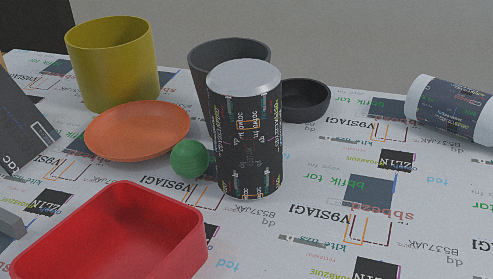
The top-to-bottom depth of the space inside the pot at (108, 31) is 8.6 centimetres.
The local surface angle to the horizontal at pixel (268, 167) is 90°.
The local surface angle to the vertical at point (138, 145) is 90°.
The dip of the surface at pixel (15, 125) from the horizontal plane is 55°.
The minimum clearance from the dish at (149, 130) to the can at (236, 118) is 5.8 centimetres.
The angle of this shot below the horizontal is 35°.
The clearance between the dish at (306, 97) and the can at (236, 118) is 7.6 centimetres.
